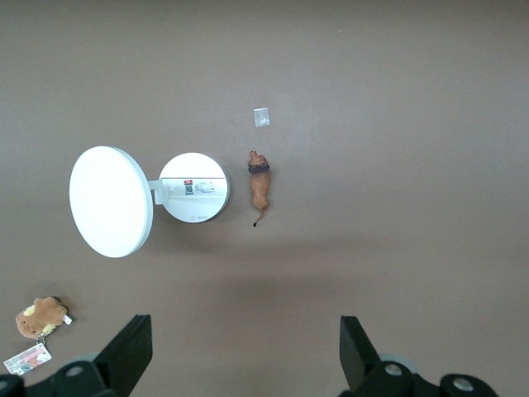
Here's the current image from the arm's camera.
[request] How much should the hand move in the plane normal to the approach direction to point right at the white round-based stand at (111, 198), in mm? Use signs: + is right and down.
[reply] [-150, -51]
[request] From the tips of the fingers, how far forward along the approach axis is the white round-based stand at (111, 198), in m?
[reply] 0.168
